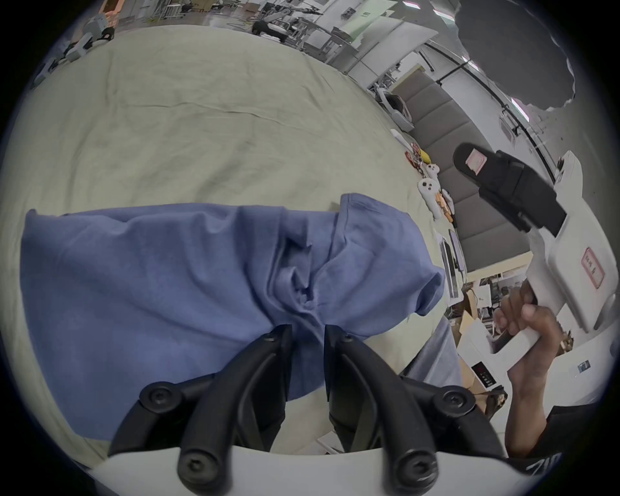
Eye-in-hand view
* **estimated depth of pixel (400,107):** 68 centimeters
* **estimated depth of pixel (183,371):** 8 centimeters
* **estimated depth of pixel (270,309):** 11 centimeters
